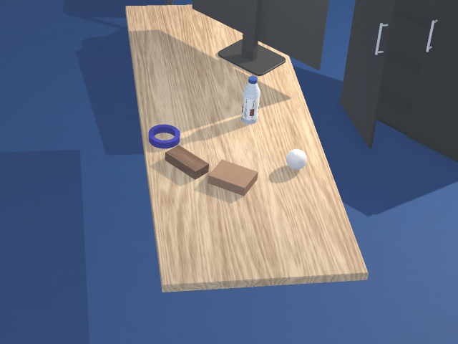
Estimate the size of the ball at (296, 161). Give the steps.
Real span ~ 6.4 cm
Endpoints: (296, 149), (296, 169)
Span in pixels = 169 - 149 = 20 px
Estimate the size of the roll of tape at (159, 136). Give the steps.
Real span ~ 10.4 cm
Endpoints: (148, 136), (179, 136)
Span in pixels = 179 - 148 = 31 px
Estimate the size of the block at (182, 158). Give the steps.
Real span ~ 14.5 cm
Endpoints: (169, 150), (205, 173)
Span in pixels = sqrt((205 - 169)**2 + (173 - 150)**2) = 43 px
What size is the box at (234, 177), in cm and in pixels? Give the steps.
Real span ~ 13.5 cm
Endpoints: (213, 170), (253, 184)
Span in pixels = sqrt((253 - 213)**2 + (184 - 170)**2) = 42 px
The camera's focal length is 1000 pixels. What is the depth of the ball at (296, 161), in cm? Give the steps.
Distance = focal length * real span / span in pixels = 1000 * 6.4 / 20 = 320.0 cm
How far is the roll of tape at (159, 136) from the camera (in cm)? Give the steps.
Distance = focal length * real span / span in pixels = 1000 * 10.4 / 31 = 335.5 cm
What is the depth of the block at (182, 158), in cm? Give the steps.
Distance = focal length * real span / span in pixels = 1000 * 14.5 / 43 = 337.2 cm
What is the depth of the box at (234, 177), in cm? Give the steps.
Distance = focal length * real span / span in pixels = 1000 * 13.5 / 42 = 321.4 cm
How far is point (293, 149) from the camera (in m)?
3.332
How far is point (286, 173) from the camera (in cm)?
322.5
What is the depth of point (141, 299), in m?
3.777
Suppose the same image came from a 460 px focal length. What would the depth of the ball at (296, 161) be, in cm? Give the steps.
Distance = focal length * real span / span in pixels = 460 * 6.4 / 20 = 147.2 cm
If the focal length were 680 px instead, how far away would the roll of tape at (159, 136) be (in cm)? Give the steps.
Distance = focal length * real span / span in pixels = 680 * 10.4 / 31 = 228.1 cm
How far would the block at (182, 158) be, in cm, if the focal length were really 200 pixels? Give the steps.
Distance = focal length * real span / span in pixels = 200 * 14.5 / 43 = 67.4 cm
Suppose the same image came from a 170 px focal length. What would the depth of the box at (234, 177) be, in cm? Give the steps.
Distance = focal length * real span / span in pixels = 170 * 13.5 / 42 = 54.6 cm
